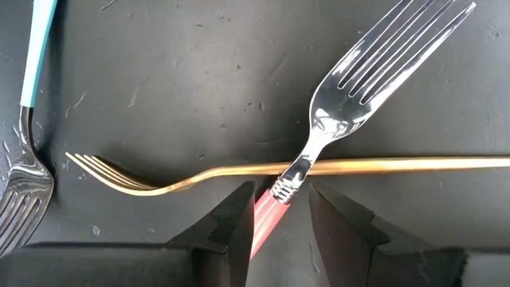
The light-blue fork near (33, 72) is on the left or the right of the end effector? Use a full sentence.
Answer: The light-blue fork near (33, 72) is positioned to the gripper's left.
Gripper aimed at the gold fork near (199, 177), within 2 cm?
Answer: No.
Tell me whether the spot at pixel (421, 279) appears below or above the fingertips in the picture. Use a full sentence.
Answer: In the picture, the spot at pixel (421, 279) is below the fingertips.
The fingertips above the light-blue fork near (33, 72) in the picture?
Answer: No.
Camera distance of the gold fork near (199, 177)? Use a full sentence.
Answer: Along the camera's viewing axis, the gold fork near (199, 177) is 11.9 cm out.
